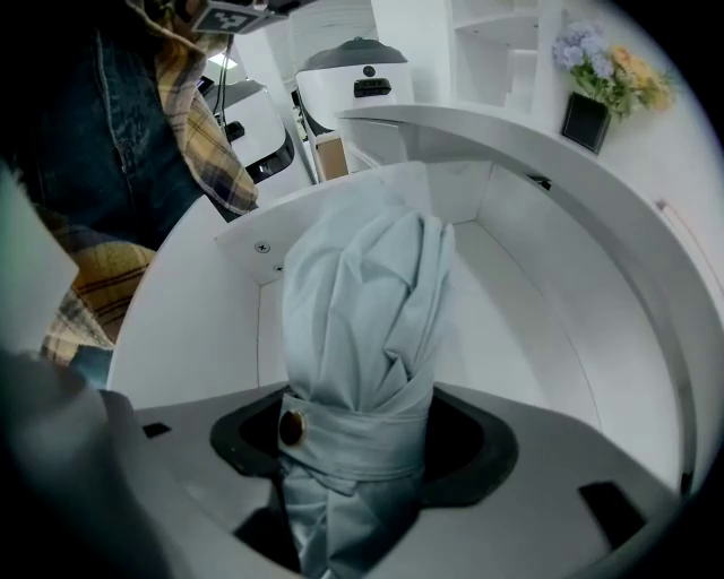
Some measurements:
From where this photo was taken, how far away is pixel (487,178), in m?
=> 0.153 m
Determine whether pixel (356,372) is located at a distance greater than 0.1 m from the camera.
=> No
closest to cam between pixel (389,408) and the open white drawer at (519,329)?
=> Pixel (389,408)
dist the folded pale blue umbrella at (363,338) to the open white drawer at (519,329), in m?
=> 0.164 m
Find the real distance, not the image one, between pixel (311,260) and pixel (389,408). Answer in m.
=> 0.077 m
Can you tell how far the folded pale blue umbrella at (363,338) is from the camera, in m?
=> 0.071 m
